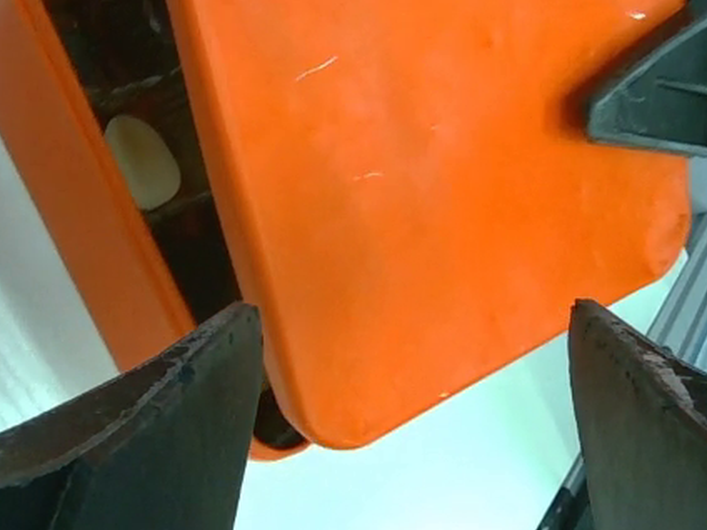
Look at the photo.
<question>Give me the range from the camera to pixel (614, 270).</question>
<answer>26.4 centimetres</answer>
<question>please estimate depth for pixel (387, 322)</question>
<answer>22.0 centimetres</answer>
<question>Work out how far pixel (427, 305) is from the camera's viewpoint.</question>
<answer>22.5 centimetres</answer>
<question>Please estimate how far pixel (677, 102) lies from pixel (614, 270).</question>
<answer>6.6 centimetres</answer>
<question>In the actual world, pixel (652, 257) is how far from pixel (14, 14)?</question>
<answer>23.5 centimetres</answer>
